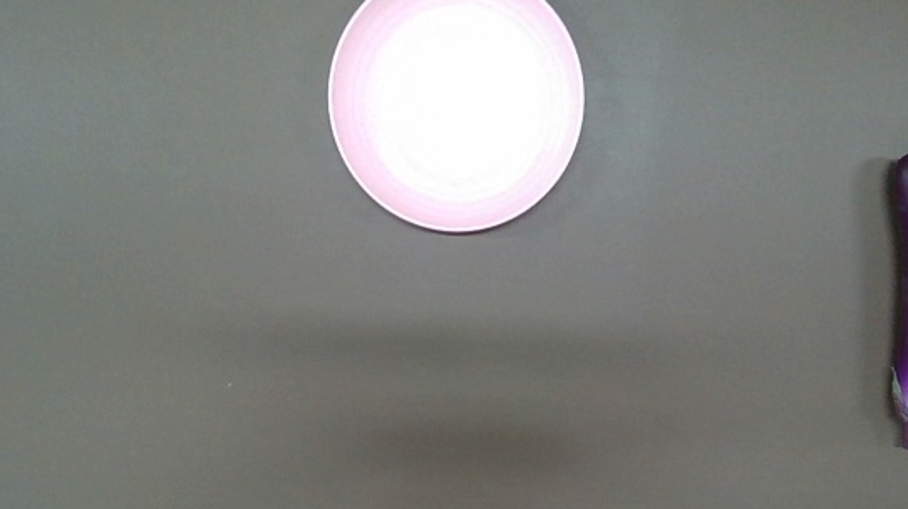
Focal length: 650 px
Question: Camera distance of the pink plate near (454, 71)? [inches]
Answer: Approximately 20.0 inches.

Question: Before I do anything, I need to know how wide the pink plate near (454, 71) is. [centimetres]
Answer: 19.7 centimetres

